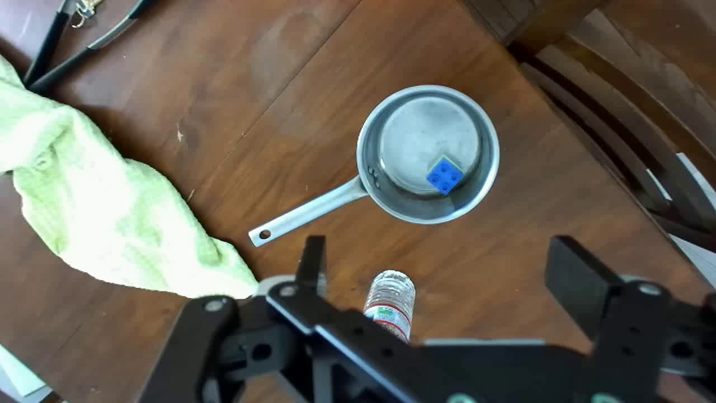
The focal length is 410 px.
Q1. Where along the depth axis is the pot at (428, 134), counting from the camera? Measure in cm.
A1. 52.0 cm

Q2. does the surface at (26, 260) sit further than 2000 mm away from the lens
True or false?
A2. false

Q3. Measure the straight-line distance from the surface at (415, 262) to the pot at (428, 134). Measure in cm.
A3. 18.8 cm

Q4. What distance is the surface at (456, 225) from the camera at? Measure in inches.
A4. 22.2 in

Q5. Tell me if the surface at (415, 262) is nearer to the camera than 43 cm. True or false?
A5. false

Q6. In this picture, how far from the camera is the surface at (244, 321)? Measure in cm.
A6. 11.1 cm

